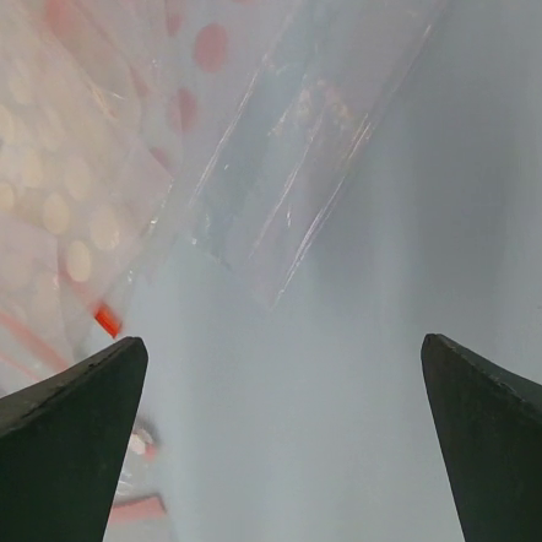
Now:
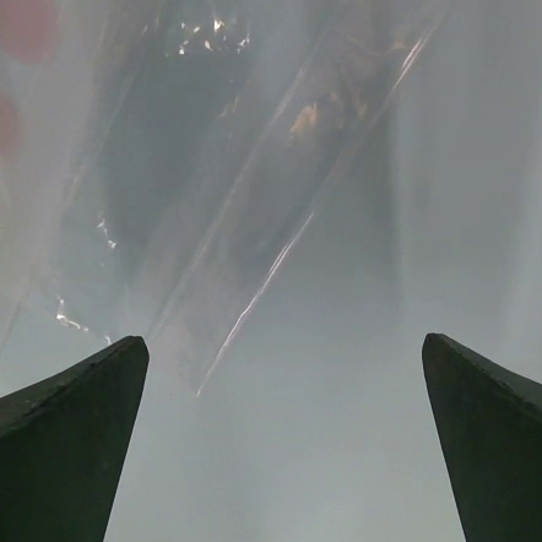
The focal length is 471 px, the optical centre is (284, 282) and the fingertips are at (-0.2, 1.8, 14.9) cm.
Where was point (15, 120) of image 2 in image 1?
[194, 108]
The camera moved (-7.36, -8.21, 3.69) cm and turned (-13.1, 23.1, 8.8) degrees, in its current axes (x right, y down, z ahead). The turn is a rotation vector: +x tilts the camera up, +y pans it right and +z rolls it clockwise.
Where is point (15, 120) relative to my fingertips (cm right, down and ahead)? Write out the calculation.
In image 1: (194, 108)
Lens distortion: small
With the camera's turn undone = (194, 108) rotated by (13.1, -23.1, -8.8) degrees = (-113, -45)
Shift in y = -45 - 120 = -165 px
Pixels from centre = -45 - 282 = -327 px
Depth = (focal length * move down - pixels from centre * move ahead) / shift = (471 * (-8.21) - (-327) * 3.69) / (-165) = (-3866.91 - (-1206.63)) / (-165) = -2660.28 / (-165) = 16.1 cm
Right of the camera = (x - centre x) * depth / focal length = (15 - 284) * 16.1 / 471 = -9.2 cm
Down from the camera = (y - centre y) * depth / focal length = (120 - 282) * 16.1 / 471 = -5.5 cm
Offset = (right, down, depth) - fingertips = (-9.2, -5.5, 16.1) - (-0.2, 1.8, 14.9) = (-9.0, -7.3, 1.2) cm
Between the fingers? no
